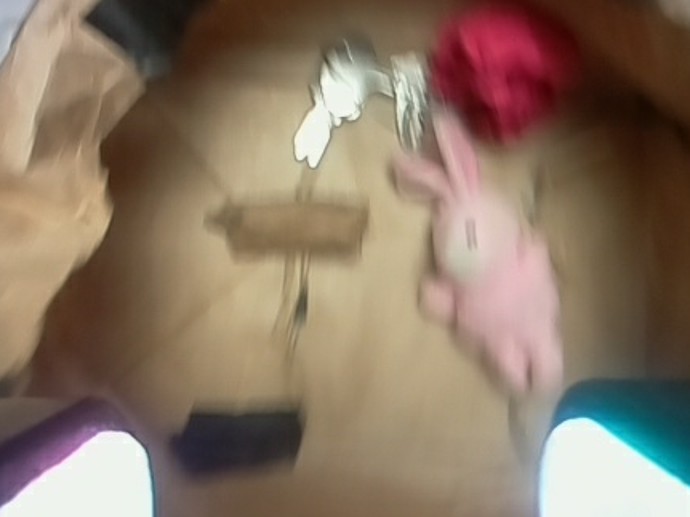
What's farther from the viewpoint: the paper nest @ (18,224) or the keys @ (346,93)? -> the keys
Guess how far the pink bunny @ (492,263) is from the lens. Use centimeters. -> ~21.3cm
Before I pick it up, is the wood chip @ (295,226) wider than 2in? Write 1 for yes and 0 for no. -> 0
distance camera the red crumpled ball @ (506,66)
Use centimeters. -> ~20.5cm
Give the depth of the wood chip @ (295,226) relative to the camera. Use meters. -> ~0.227m
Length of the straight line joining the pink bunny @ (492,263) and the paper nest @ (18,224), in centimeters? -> ~16.7cm
